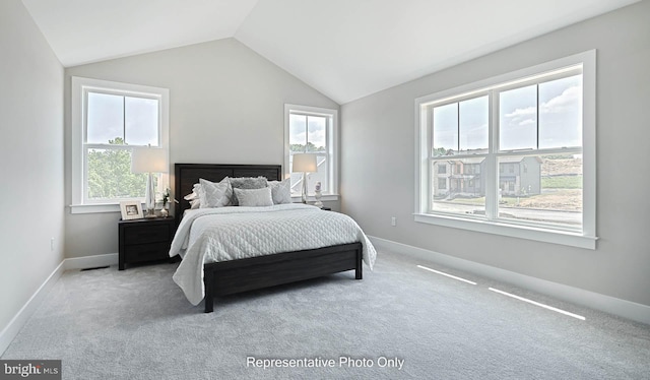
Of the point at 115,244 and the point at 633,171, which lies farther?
the point at 115,244

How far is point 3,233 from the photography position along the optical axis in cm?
209

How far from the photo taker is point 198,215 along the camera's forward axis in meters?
3.35

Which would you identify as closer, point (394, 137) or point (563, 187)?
point (563, 187)

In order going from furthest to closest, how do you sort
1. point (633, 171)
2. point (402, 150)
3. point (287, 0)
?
1. point (402, 150)
2. point (287, 0)
3. point (633, 171)

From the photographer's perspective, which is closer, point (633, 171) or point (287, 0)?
point (633, 171)

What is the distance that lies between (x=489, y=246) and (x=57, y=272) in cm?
470

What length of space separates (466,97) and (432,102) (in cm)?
45

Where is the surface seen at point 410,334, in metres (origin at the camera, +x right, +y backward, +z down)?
(0.59, -2.22, 1.00)

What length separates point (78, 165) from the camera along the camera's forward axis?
3.92 meters

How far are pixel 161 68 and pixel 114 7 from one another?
5.36 ft

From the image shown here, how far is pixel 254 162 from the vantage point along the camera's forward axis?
16.6 feet

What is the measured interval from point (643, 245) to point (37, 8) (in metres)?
5.01

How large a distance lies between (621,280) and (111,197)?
5.41m

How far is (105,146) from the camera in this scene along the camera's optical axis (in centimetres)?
411

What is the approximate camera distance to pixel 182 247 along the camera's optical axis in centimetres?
340

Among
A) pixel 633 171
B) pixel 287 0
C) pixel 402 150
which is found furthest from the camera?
pixel 402 150

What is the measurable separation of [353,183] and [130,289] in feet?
11.7

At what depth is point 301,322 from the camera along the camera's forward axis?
2.42 m

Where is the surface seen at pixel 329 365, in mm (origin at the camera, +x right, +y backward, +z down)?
(26, -1869, 1016)

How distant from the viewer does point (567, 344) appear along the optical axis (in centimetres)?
210

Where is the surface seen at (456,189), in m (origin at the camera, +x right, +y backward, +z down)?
(1.64, -4.03, -0.01)

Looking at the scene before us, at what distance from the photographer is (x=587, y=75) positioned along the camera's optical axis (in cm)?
271
